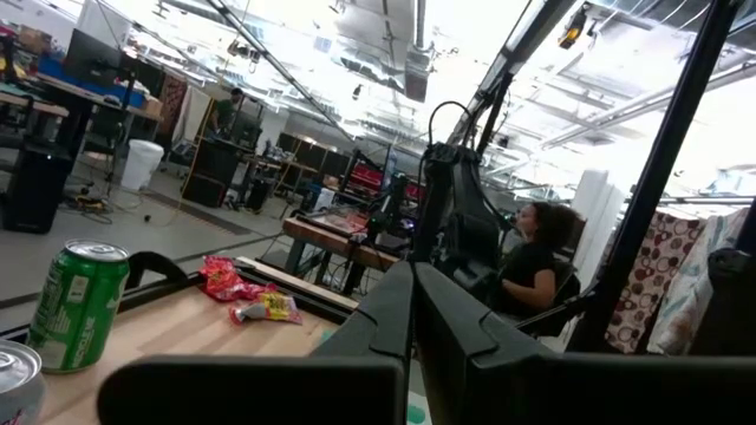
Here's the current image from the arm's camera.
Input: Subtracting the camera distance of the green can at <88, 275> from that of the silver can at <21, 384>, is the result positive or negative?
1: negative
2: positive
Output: 1
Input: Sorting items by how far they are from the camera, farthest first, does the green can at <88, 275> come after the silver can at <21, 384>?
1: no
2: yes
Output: 1
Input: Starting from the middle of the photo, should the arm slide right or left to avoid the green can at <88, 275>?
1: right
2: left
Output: 1
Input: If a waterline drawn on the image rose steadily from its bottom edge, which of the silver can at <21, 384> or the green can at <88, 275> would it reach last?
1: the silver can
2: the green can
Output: 2
